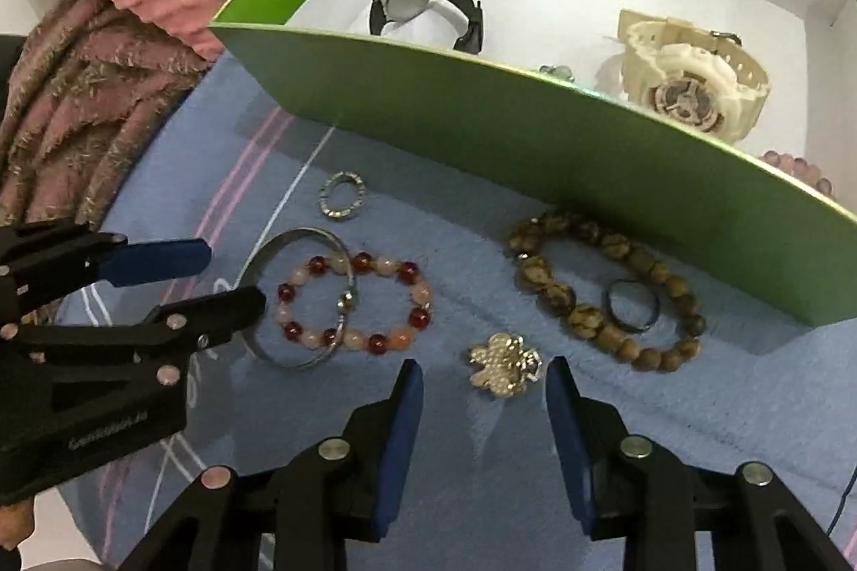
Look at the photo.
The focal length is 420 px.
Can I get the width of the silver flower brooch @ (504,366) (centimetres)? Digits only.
2.5
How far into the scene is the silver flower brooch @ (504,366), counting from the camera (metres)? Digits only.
0.137
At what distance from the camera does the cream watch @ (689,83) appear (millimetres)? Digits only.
123
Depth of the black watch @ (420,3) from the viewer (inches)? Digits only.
7.4
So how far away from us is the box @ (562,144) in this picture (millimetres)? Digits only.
112
